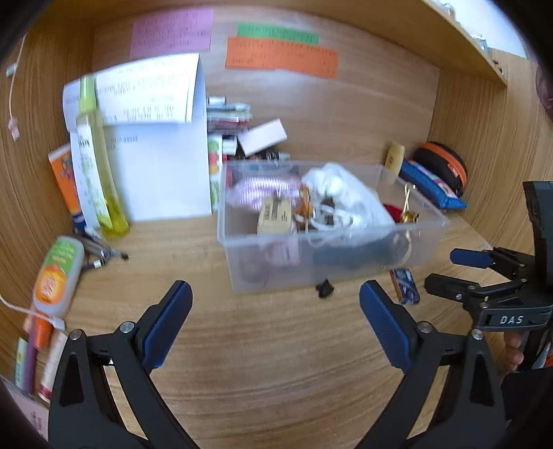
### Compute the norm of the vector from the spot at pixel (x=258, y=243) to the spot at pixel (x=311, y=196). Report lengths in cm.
6.3

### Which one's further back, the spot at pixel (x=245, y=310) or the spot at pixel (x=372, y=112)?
spot at pixel (x=372, y=112)

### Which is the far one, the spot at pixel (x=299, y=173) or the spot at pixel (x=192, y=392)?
spot at pixel (x=299, y=173)

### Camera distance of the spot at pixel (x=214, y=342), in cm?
15.2

